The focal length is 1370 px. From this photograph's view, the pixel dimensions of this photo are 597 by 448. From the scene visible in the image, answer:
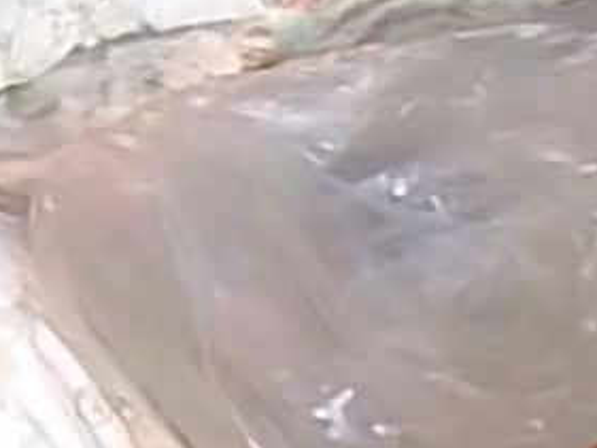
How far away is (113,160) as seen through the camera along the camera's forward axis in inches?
18.57

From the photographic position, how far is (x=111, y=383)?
19.06 inches

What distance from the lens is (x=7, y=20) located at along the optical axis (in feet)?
3.138

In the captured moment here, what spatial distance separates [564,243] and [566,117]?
0.143ft

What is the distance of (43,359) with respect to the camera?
459mm

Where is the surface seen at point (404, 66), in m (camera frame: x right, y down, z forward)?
(0.038, -0.057, 0.498)

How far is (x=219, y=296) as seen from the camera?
17.01 inches

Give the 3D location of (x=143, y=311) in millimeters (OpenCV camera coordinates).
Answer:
(-49, 28, 432)

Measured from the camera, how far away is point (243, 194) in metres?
0.462

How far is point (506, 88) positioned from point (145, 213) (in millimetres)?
130

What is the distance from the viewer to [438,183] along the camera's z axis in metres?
0.465

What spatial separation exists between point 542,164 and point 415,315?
7.2 cm

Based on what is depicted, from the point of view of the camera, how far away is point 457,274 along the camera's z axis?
0.444 m

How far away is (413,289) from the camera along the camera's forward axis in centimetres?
44.0

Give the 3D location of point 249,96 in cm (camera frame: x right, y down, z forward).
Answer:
(-1.7, -4.4, 48.3)
